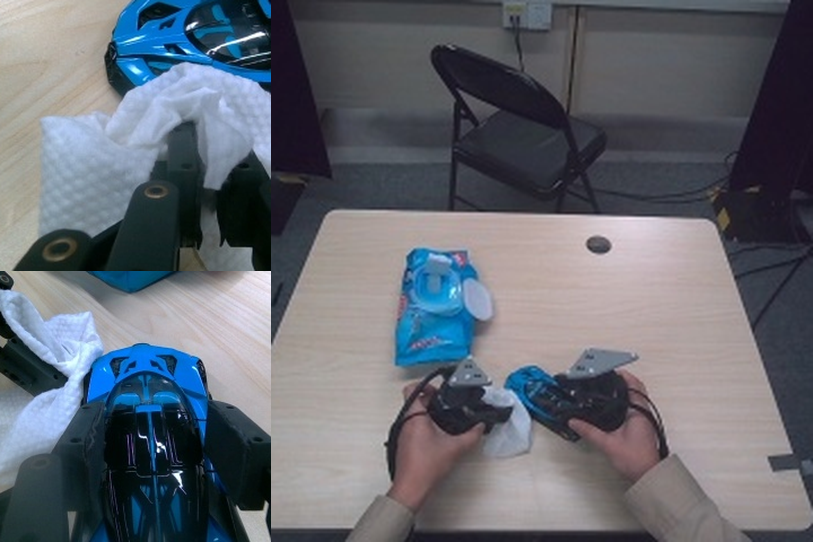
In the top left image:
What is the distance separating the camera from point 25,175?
11.0 centimetres

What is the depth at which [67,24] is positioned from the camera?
143 mm

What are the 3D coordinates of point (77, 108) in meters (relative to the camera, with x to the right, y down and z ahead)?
(-0.023, -0.011, 0.123)

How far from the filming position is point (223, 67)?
0.353 feet

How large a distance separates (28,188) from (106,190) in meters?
0.042

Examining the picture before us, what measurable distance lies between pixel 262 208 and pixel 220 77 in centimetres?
4.7

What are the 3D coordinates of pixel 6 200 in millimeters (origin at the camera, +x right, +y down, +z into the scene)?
(-44, 22, 106)

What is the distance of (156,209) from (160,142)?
0.027 meters

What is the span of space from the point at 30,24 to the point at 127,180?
0.330 ft

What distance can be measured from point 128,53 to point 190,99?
0.135 ft

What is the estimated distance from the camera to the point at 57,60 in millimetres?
133

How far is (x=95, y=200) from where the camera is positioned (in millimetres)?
79

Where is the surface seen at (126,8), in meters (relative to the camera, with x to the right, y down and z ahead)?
(-0.004, -0.056, 0.127)

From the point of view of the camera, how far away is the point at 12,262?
0.098 metres

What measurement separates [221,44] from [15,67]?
8.8 cm

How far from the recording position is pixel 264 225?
0.188 ft

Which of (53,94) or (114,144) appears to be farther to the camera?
(53,94)

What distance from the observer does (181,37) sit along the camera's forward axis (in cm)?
11.4

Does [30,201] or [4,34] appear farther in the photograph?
[4,34]

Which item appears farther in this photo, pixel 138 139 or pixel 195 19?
pixel 195 19

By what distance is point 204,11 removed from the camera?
0.119 metres

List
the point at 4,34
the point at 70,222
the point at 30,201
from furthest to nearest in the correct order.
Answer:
1. the point at 4,34
2. the point at 30,201
3. the point at 70,222

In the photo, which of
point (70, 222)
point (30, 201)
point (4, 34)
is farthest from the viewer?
point (4, 34)
